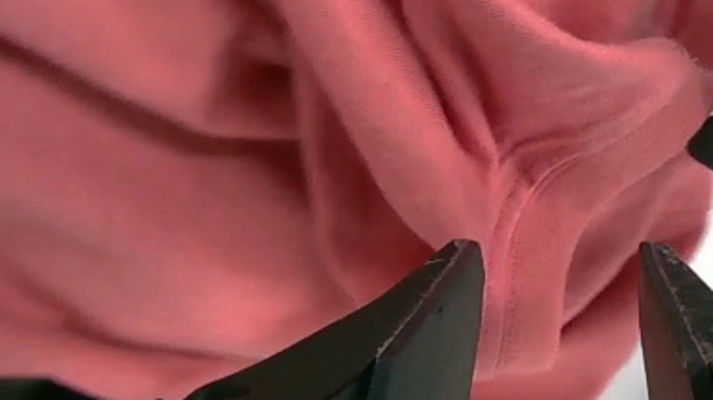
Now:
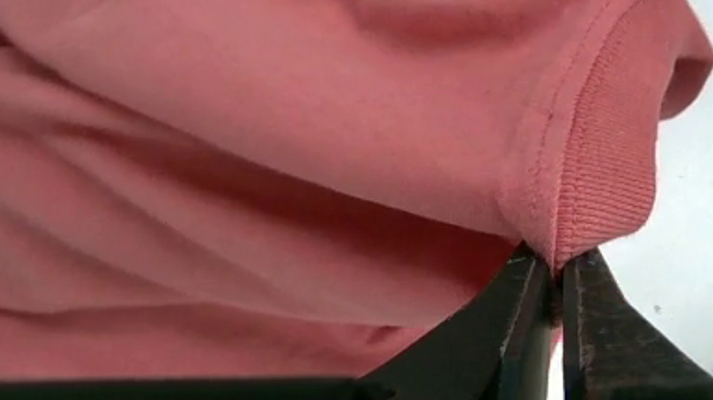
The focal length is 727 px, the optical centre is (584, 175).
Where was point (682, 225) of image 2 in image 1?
out of view
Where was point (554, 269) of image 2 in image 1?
on the gripper
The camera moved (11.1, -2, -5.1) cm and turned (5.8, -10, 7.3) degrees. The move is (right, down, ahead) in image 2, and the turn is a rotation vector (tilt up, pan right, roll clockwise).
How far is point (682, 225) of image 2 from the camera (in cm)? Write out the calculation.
Match in image 1: out of view, so can't triangulate
Depth ≈ 40.1 cm
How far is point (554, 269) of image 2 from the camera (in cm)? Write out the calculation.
Match in image 1: it moves with the camera, so can't triangulate
Depth ≈ 12.5 cm
